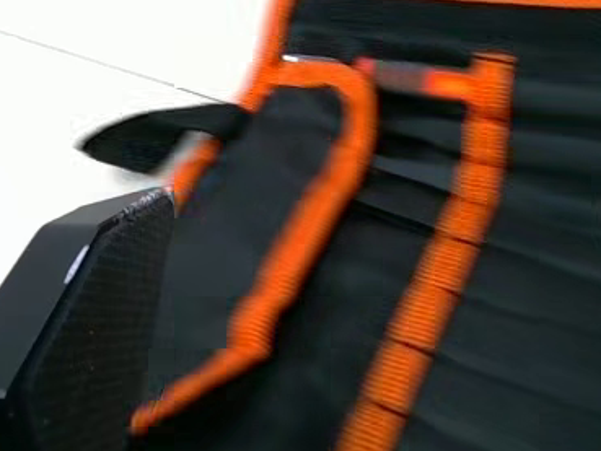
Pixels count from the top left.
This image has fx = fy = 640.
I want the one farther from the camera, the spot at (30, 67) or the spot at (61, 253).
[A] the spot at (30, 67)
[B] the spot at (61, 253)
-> [A]
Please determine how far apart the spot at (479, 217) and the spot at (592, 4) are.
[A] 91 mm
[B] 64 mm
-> [B]
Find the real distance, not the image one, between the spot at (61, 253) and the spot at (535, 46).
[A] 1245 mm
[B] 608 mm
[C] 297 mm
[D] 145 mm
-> [D]
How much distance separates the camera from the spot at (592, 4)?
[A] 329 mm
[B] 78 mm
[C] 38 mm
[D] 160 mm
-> [D]
